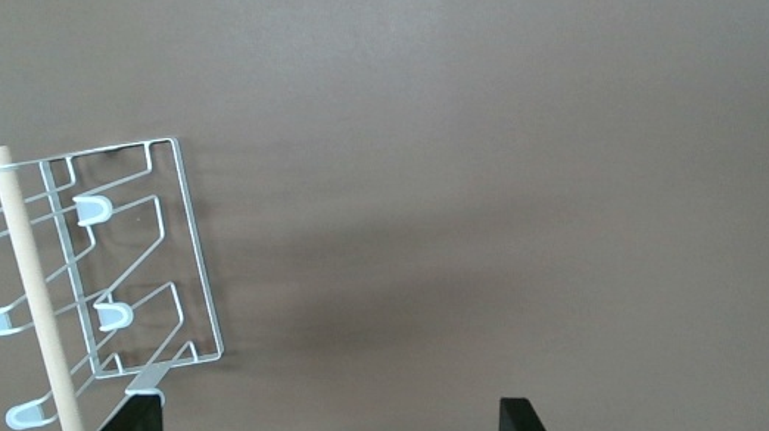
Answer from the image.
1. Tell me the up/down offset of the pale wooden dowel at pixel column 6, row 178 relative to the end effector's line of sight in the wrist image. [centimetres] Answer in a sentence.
In the wrist camera image, the vertical offset of the pale wooden dowel at pixel column 6, row 178 from the gripper's pointing line is 5.2 cm up.
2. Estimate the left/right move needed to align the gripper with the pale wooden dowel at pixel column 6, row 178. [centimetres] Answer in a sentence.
The sideways correction needed to align the end effector with the pale wooden dowel at pixel column 6, row 178 is 23.3 cm to the left.
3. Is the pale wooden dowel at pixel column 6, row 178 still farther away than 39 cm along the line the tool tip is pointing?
no
